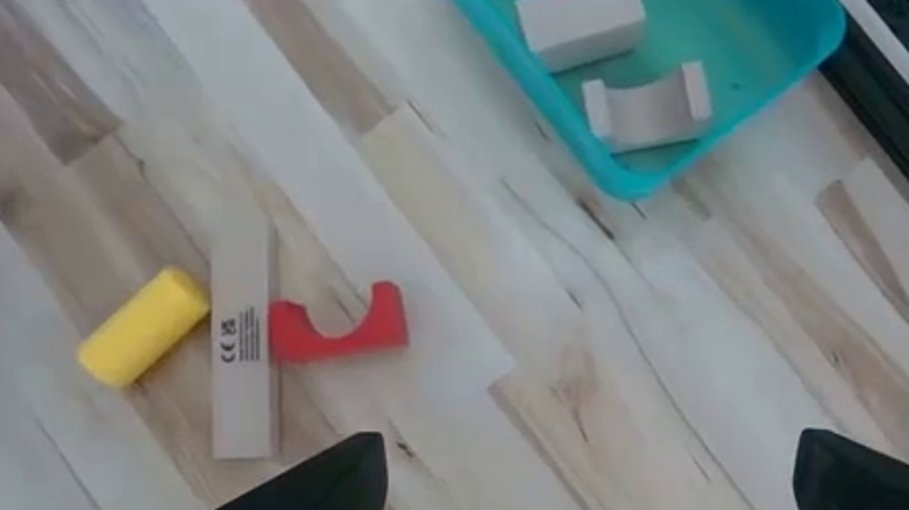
Along the gripper's pointing direction, would the yellow cylinder at column 143, row 327 lie beyond a 0.1 metres advance? -> yes
whats the distance to the tan bar at column 242, row 343 from the gripper fingers
Use a full sentence. -> The gap from the gripper tips to the tan bar at column 242, row 343 is around 0.281 metres.
Hey, is the hand aimed at the red arch at column 339, row 345 to within about 0.05 metres? -> no
left or right to line up w/ the yellow cylinder at column 143, row 327? Use a full sentence. -> To bring the tool in line with the yellow cylinder at column 143, row 327, nudge it left.
Quick check: fingertips to the red arch at column 339, row 345, along the approach axis, how far? Use a full sentence. -> Projected onto the approach axis, the distance from the fingertips to the red arch at column 339, row 345 comes to 0.212 metres.
